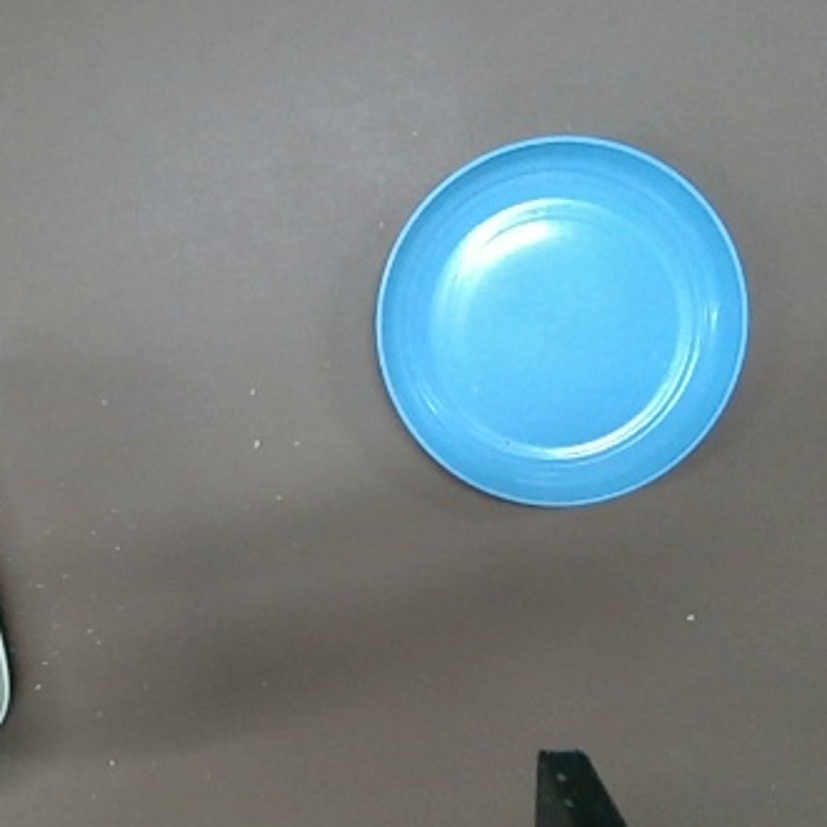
Input: Looking at the blue plate, how wide is it in cm? Reply in plain English.
Output: My estimate is 19.8 centimeters.
Input: If I'm looking through this camera, how far away is the blue plate in cm? Reply in plain English.
Output: 53.3 centimeters or so.
